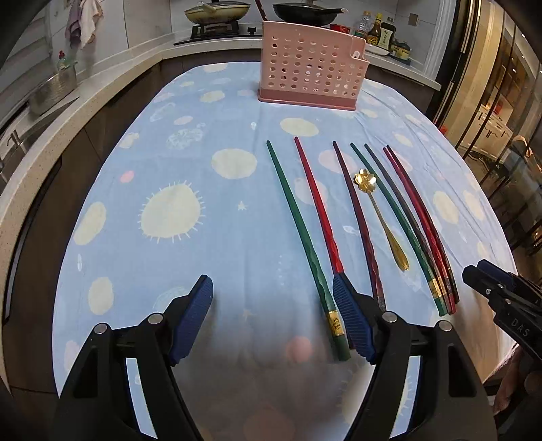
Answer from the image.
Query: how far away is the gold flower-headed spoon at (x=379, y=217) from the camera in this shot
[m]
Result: 0.193
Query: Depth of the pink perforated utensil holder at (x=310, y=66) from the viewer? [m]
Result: 0.264
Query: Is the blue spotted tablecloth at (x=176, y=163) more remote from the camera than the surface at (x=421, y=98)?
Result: No.
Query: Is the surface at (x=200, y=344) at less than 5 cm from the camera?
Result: No.
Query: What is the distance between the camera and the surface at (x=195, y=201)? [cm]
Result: 18.8
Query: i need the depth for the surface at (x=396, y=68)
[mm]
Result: 620
